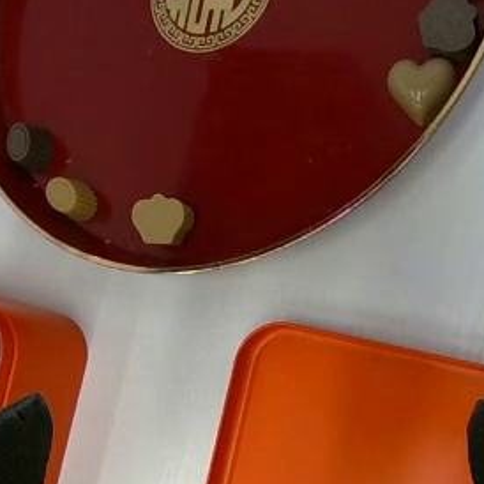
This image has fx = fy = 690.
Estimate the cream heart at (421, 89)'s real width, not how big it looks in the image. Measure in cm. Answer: Around 2.5 centimetres
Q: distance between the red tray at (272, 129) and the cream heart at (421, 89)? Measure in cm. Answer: Around 7.3 centimetres
